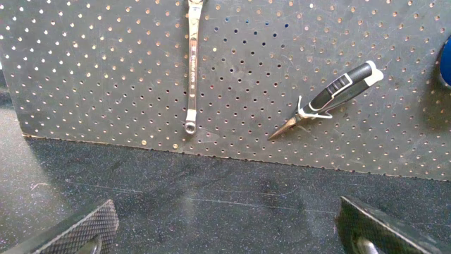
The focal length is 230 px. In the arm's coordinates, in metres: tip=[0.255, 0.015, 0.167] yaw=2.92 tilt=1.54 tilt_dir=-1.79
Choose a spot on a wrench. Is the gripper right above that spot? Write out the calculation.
Wrench: at (192, 70)
Spot straight below the gripper: below the image
Offset right in the image ≈ -0.055 m
Offset up in the image ≈ 0.245 m
Image right, in the arm's axes = (cos(yaw), sin(yaw)) = (cos(2.92), sin(2.92)) = (-0.976, 0.220)
Image up, in the arm's axes = (-sin(yaw), cos(yaw)) = (-0.220, -0.976)
Move = offset right · image right + offset up · image up = -0.055 · (-0.976, 0.220) + 0.245 · (-0.220, -0.976) = (0.000, -0.251) m
Target = tip + move = (0.255, 0.015) + (0.000, -0.251) = (0.255, -0.236) m
Length of the move = √(0.000² + (-0.251)²) = 0.251 m
Lined up (within 0.02 m)? 0.251 ≥ 0.02, so no
